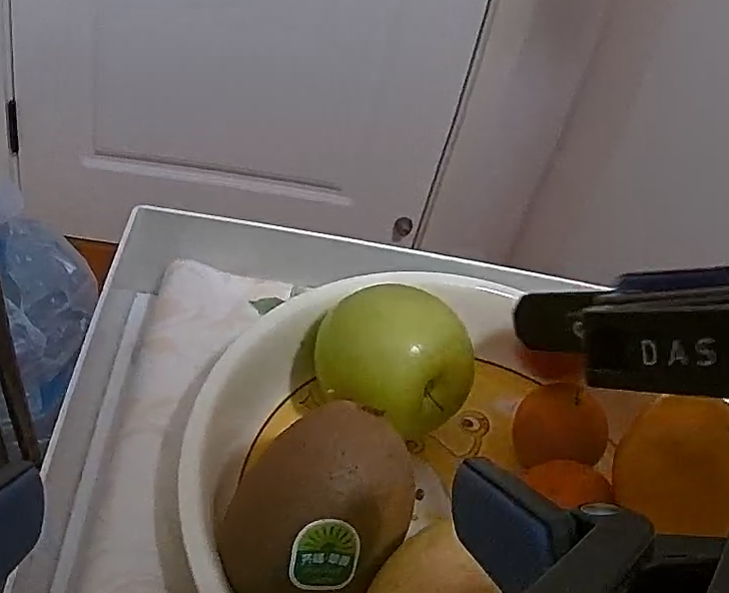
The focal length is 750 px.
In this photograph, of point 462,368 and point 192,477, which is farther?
point 462,368

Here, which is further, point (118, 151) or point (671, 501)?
point (118, 151)

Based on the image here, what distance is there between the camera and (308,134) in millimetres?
1246

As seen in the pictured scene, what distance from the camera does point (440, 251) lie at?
143.1 cm

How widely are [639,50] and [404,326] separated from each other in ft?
3.004

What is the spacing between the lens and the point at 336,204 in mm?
1352

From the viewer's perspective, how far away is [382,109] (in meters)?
1.215

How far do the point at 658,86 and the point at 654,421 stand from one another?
83.4 cm

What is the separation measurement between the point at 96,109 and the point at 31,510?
1.197m

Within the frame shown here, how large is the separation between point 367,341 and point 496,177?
112.7cm

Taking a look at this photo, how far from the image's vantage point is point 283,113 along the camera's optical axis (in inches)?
47.85

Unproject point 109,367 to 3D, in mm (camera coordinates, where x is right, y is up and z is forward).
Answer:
(-86, -24, 241)

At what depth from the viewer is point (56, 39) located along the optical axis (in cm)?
109.3

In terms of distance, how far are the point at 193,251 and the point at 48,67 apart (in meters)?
1.015

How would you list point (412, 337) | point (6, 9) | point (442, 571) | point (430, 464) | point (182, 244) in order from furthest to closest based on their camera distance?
point (6, 9) > point (182, 244) > point (430, 464) > point (412, 337) > point (442, 571)

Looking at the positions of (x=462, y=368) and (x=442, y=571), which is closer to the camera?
(x=442, y=571)

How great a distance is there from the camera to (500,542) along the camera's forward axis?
0.124 meters

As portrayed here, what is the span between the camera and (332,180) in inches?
51.71

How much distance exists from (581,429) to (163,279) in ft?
0.560

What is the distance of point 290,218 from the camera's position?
1.368 metres

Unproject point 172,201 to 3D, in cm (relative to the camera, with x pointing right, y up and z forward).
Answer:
(-35.0, 17.5, 133.6)

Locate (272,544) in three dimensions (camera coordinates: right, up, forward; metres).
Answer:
(-0.023, -0.065, 0.186)

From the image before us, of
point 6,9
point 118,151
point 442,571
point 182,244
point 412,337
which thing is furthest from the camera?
point 118,151
